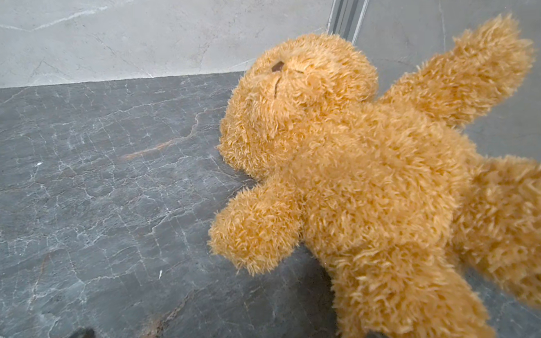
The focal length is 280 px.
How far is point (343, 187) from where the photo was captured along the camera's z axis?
172 mm

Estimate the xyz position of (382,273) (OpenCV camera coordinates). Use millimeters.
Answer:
(52, 47, 137)

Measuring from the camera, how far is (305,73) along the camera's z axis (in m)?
0.190

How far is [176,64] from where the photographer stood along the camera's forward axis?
0.393 metres

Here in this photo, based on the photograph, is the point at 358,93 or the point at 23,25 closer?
the point at 358,93

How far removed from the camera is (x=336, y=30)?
0.443m

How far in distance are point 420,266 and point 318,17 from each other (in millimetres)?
375

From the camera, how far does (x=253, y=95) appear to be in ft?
0.652

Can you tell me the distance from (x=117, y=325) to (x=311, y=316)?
12.6 cm

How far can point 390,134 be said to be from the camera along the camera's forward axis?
18.2 centimetres

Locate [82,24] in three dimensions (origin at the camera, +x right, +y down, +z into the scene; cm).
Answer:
(-23.6, -16.9, 32.7)

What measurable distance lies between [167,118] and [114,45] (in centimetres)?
13.2

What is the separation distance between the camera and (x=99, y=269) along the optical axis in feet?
0.597

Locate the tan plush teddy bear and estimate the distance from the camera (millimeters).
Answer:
(364, 178), 169 millimeters

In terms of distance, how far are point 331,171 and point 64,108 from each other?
1.063 feet

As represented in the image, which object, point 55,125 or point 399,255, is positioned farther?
point 55,125

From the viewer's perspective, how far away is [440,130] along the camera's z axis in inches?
7.20
